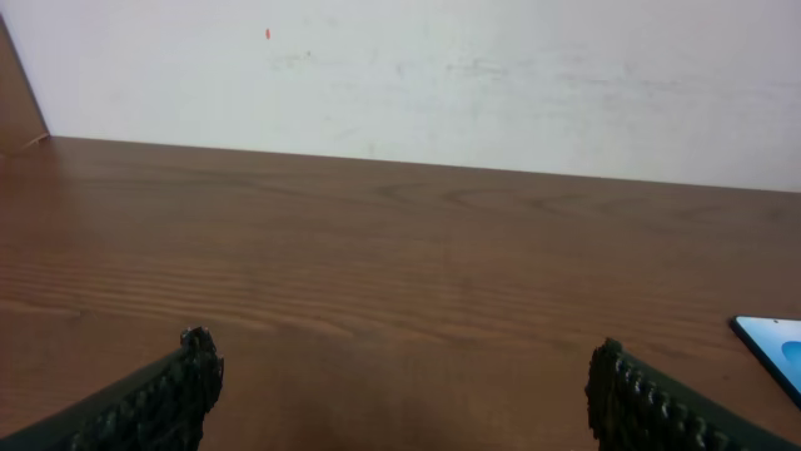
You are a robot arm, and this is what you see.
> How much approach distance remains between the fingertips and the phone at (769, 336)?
around 0.193m
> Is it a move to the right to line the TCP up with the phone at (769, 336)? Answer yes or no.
yes
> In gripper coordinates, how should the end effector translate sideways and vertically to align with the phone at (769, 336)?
0.308m to the right / 0.160m down
